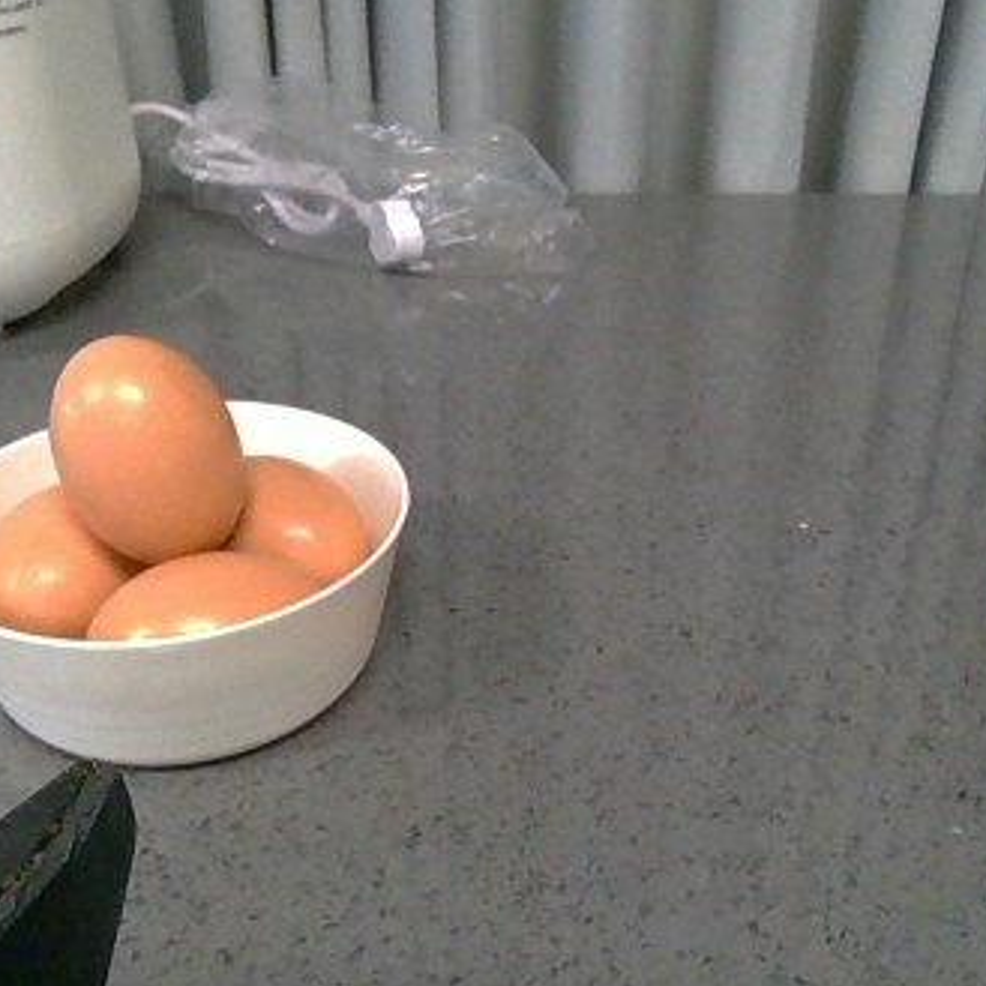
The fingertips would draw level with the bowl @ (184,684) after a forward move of 12.6 cm.
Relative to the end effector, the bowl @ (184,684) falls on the left.
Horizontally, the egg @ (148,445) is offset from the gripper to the left.
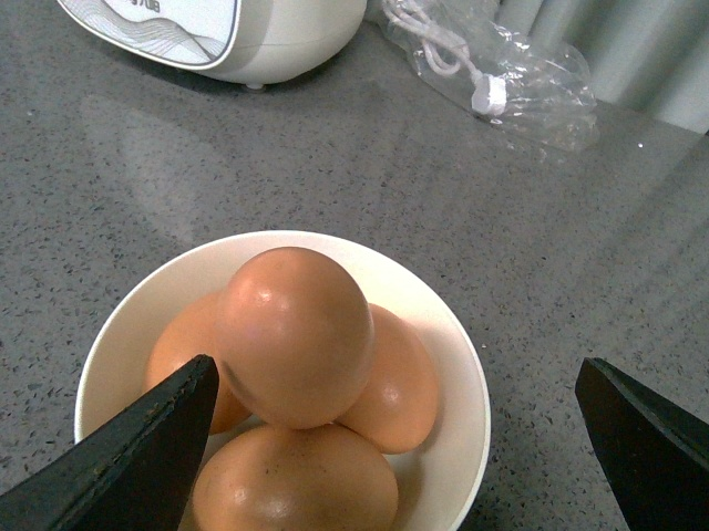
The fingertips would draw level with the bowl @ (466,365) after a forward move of 3.5 cm.
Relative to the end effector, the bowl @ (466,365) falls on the right.
